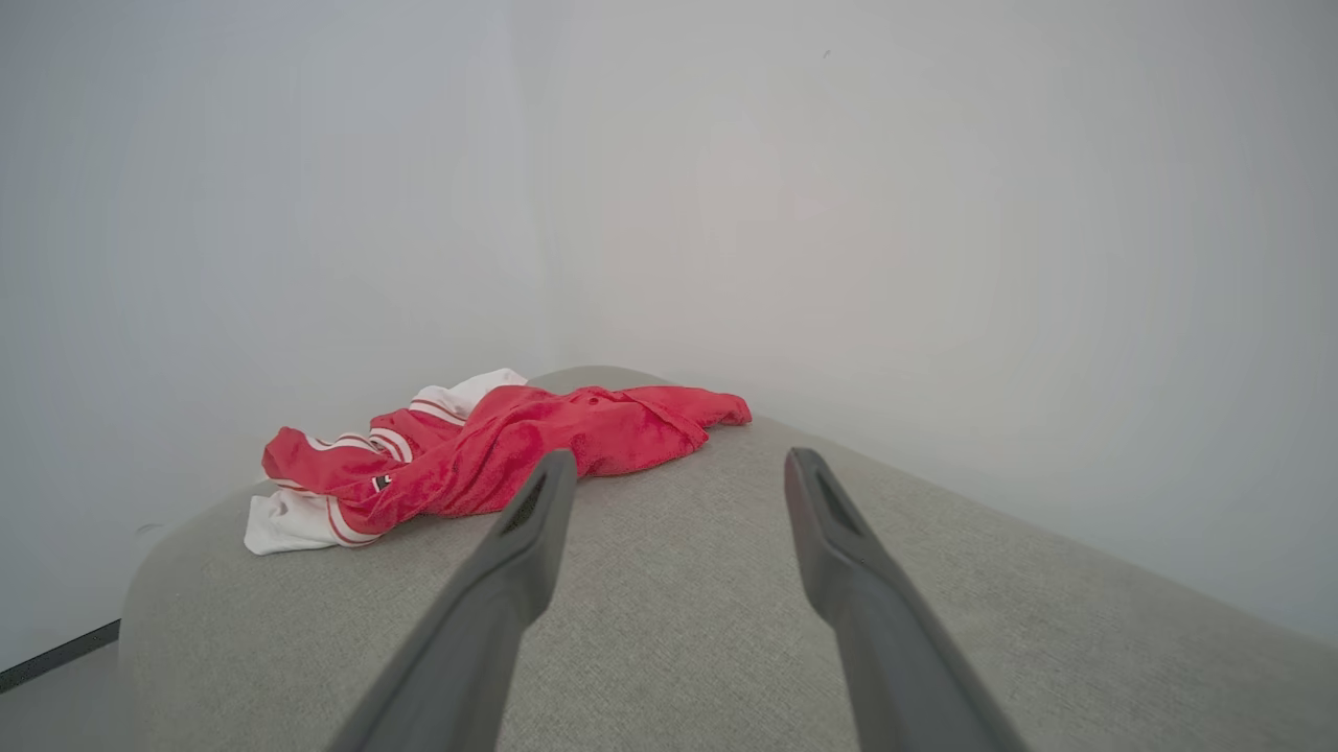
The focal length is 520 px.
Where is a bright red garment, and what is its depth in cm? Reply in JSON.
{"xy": [443, 468], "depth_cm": 37.4}
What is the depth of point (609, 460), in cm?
41.0
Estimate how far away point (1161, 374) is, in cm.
41.4
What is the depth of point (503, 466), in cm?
38.3
